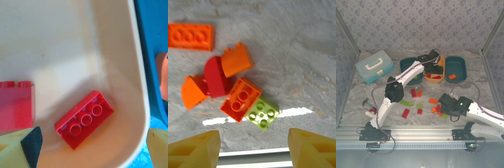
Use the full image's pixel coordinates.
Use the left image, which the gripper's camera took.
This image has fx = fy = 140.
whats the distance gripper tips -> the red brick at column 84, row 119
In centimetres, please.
approx. 6.2 cm
